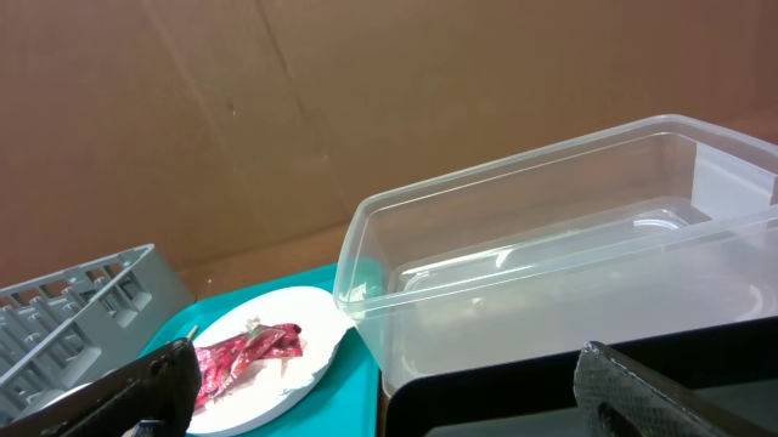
Query: Along the viewing direction, how far away is the plate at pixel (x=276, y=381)?
Result: 35.7 centimeters
Query: Report the distance the teal tray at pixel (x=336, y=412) lies ahead of the fingertips along the gripper's heading.
Result: 15.3 centimeters
Query: How far do I need to slide sideways to line up with the teal tray?
Result: left by 4.1 centimeters
Query: Work out how far left or right the plate is from the claw.
Result: left by 10.0 centimeters
